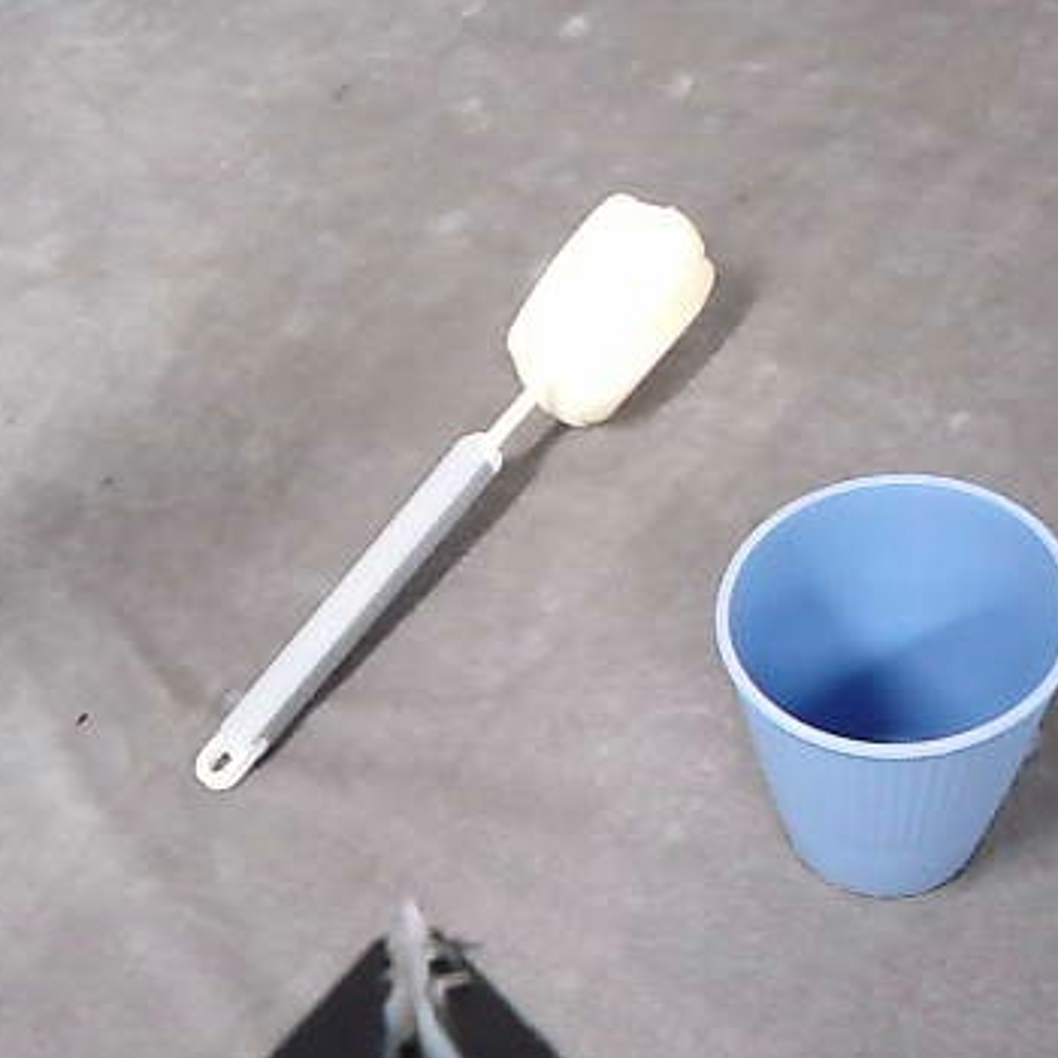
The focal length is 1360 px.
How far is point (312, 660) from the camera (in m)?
0.488
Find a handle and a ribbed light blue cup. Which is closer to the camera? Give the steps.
Handle: at (467, 470), depth ≈ 50.7 cm
Ribbed light blue cup: at (896, 624), depth ≈ 38.5 cm
Depths: 38.5 < 50.7
Closer: ribbed light blue cup
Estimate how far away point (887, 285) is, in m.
0.530
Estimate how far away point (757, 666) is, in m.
0.371
